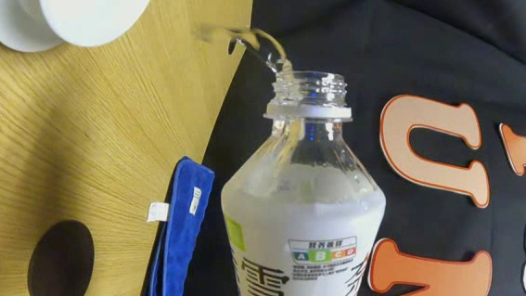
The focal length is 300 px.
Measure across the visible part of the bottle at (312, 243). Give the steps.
True span ≈ 4.8 cm
Edge pixels: (225, 220), (367, 259)
Span in pixels = √((367 - 225)² + (259 - 220)²) = 147 px
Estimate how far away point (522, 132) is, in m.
0.698
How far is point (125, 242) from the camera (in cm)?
32.6
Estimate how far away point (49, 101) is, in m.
0.149
